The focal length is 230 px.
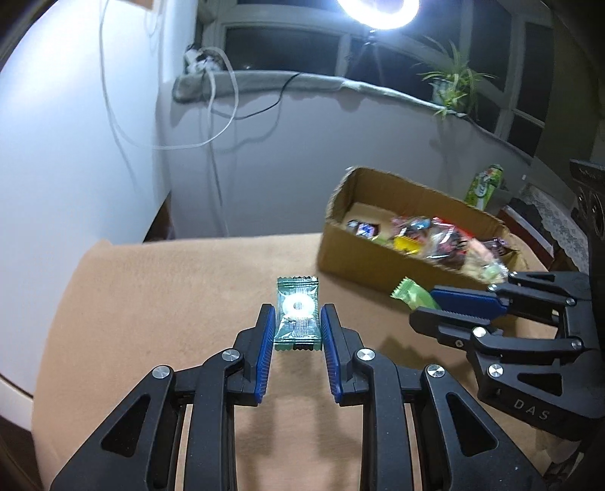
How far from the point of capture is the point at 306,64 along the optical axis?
0.52 m

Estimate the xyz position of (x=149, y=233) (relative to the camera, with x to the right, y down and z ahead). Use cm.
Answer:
(-45.4, -5.1, 60.1)

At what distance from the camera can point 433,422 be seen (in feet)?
0.15

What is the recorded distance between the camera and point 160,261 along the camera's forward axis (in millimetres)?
218

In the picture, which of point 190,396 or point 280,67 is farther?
point 280,67

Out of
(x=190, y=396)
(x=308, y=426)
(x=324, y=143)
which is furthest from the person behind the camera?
(x=324, y=143)

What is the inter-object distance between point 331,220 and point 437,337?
0.13 m

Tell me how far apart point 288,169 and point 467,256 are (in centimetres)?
51.6

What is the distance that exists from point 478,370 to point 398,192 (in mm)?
282

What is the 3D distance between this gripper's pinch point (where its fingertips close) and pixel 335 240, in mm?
88

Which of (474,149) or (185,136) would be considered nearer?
(185,136)

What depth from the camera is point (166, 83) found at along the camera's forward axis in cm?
38.8

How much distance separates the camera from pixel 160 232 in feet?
2.05

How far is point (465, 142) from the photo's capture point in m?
0.61

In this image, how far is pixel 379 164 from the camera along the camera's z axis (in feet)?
2.10

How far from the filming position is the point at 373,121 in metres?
0.55

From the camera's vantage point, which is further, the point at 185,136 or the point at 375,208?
the point at 185,136

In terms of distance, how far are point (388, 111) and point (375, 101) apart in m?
0.05

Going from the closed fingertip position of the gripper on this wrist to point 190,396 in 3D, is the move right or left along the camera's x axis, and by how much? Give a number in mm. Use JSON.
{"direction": "left", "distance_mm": 37}

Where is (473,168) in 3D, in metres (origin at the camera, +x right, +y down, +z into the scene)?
(0.695, -0.326, 0.687)

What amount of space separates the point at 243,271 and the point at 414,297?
0.514ft

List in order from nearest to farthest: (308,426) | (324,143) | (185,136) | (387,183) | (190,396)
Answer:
(190,396) < (308,426) < (387,183) < (185,136) < (324,143)

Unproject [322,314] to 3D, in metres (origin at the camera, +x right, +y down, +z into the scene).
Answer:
(0.012, 0.032, 0.114)

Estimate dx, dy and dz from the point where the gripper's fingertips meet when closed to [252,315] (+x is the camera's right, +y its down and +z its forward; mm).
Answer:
(-39, 20, 58)

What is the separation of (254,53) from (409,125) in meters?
0.50

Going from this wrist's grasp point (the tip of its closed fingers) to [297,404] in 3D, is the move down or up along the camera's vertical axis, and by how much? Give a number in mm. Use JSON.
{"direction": "down", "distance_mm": 73}

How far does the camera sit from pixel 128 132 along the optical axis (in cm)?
31.1
